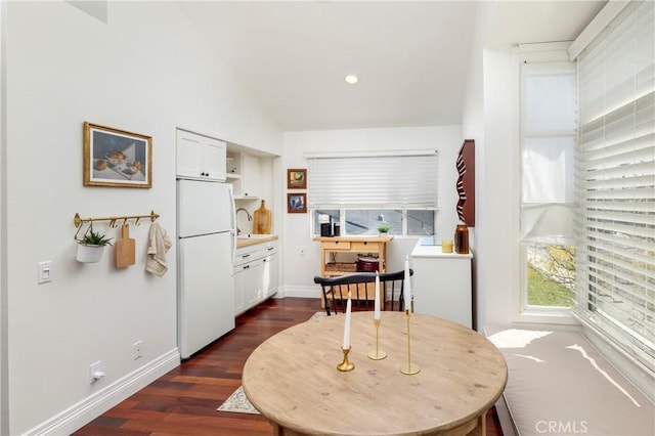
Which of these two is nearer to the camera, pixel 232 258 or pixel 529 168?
pixel 529 168

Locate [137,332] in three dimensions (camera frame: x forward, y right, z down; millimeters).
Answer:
(2887, -1404, 844)

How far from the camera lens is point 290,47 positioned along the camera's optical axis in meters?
3.87

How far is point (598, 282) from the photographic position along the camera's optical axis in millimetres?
2199

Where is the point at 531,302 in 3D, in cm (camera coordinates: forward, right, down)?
(265, 139, 57)

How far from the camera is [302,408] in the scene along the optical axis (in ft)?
3.85

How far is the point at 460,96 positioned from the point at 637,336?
344 cm

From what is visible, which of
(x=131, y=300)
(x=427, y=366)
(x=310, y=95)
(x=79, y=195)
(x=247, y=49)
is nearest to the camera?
(x=427, y=366)

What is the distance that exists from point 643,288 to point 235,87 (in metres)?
3.93

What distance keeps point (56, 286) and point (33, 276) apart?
161mm

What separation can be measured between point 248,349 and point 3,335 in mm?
1996

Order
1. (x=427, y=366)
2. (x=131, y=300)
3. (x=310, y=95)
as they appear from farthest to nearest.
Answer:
(x=310, y=95)
(x=131, y=300)
(x=427, y=366)

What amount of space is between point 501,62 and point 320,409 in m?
2.48

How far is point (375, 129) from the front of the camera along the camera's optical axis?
217 inches

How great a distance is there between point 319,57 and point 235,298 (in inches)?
109

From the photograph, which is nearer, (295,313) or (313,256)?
(295,313)

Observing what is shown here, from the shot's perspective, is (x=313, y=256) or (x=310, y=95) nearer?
(x=310, y=95)

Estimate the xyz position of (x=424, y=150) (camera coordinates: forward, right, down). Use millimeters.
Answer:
(5332, 1321, -916)

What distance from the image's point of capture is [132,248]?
274 centimetres

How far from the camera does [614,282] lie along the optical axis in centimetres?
196

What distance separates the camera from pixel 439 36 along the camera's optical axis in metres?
3.61

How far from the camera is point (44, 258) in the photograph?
218cm

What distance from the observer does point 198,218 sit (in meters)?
3.56
